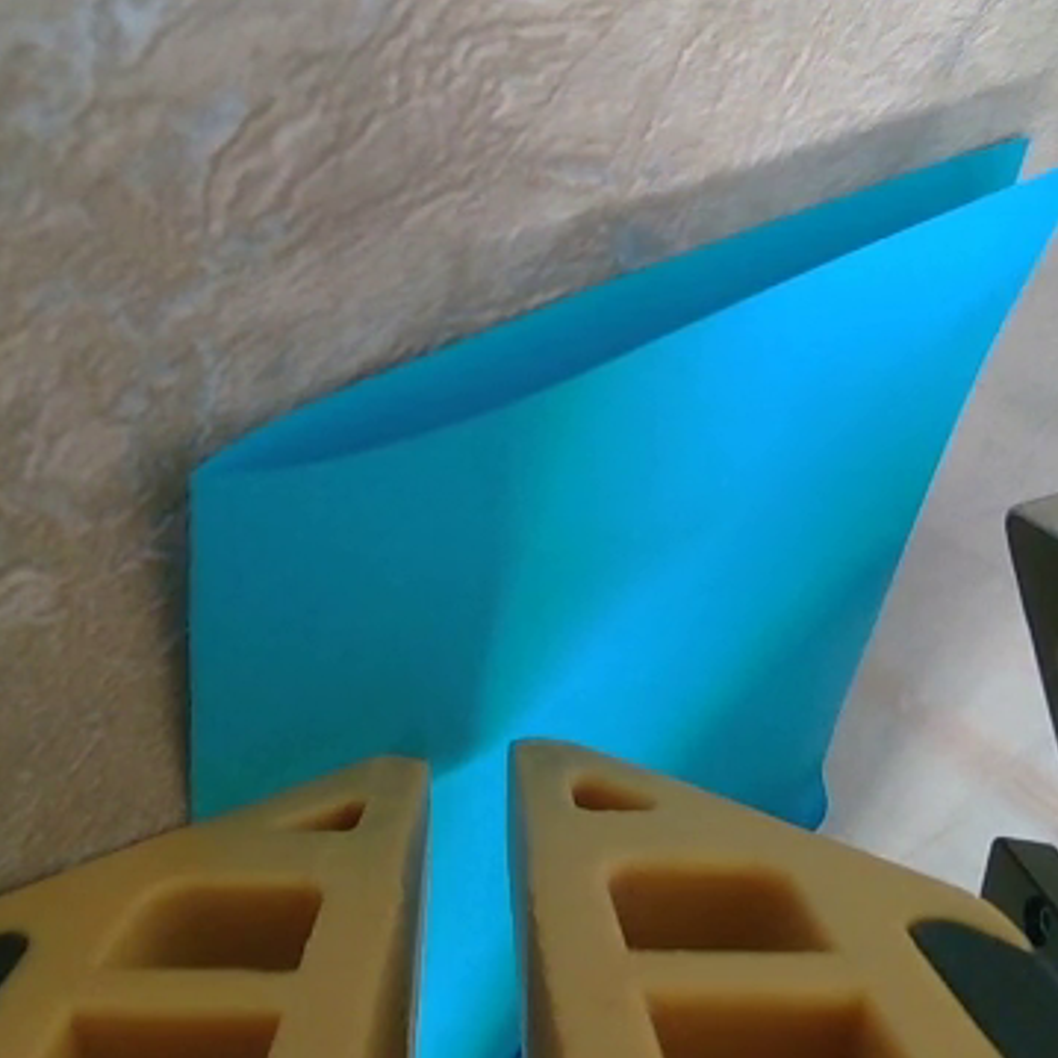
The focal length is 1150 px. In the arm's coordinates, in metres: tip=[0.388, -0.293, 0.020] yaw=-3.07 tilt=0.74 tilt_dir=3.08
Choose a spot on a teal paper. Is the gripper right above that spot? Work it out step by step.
Teal paper: at (611, 526)
Spot straight below the gripper: (443, 782)
Error right in the picture ~ 0.017 m
Error up in the picture ~ 0.019 m
Picture right, in the arm's axes = (cos(yaw), sin(yaw)) = (cos(-3.07), sin(-3.07)) = (-0.997, -0.072)
Picture up, in the arm's axes = (-sin(yaw), cos(yaw)) = (0.072, -0.997)
Move = error right * picture right + error up * picture up = 0.017 * (-0.997, -0.072) + 0.019 * (0.072, -0.997) = (-0.016, -0.020) m
Target = tip + move = (0.388, -0.293) + (-0.016, -0.020) = (0.372, -0.313) m
Distance to move = sqrt((-0.016)**2 + (-0.020)**2) = 0.026 m
Lined up (within 0.02 m)? 0.026 >= 0.02, so no
